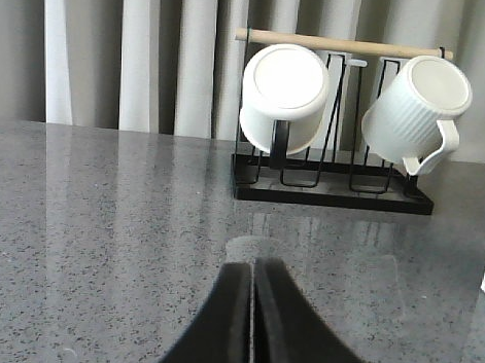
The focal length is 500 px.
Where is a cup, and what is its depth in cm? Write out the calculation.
Pixel: (409, 129)
Edge pixels: (386, 160), (459, 71)
Size in the image = sqrt((459 - 386)^2 + (160 - 71)^2) = 115 px
Real size: about 11.8 cm
Depth = focal length * real size / size in the image = 500 * 11.8 / 115 = 51.3 cm
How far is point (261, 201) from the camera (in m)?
0.55
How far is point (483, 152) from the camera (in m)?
0.82
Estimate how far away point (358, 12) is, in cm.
73.1
